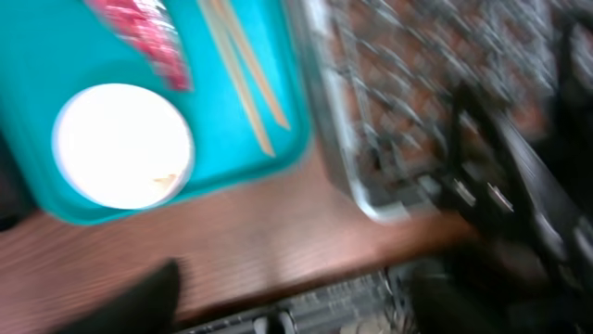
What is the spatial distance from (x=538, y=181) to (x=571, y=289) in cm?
10.3

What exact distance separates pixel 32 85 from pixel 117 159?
0.114m

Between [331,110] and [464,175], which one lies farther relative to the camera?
[331,110]

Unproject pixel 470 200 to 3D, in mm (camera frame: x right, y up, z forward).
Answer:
(97, -18, 167)

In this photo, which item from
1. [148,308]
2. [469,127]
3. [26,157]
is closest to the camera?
[148,308]

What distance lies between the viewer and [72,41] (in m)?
0.306

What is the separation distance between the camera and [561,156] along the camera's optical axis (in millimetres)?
184

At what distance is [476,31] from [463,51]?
2.5cm

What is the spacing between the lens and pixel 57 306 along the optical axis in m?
0.359

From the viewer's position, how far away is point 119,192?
12.24 inches

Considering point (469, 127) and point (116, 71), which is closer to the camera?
point (469, 127)

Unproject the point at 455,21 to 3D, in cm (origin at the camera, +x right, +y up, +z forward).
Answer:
(17.5, 16.2, 33.0)

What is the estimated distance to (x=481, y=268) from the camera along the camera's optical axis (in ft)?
1.035

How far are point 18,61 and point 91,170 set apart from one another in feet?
0.438

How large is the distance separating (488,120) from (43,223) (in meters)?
0.437

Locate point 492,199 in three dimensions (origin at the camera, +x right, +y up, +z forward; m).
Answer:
(0.100, -0.016, 0.154)

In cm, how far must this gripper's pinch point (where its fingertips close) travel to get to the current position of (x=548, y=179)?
12.5

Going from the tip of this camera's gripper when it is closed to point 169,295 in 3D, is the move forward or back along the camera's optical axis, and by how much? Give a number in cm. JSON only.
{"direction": "back", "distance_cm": 1.7}

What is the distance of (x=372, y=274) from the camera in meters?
0.375

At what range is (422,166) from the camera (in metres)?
0.359

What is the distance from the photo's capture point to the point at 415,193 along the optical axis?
0.291 metres

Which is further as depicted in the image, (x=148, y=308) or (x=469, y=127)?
(x=469, y=127)

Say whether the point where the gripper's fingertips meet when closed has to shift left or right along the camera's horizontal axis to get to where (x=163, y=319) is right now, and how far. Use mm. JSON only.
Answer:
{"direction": "left", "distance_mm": 34}

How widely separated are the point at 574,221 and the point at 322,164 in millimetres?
244

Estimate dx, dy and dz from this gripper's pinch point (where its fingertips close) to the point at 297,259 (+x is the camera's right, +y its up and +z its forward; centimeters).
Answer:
(0.1, -8.0, 28.2)

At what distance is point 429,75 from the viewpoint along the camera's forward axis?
1.116ft

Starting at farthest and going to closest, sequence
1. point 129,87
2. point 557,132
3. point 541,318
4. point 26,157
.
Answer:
point 26,157, point 129,87, point 541,318, point 557,132
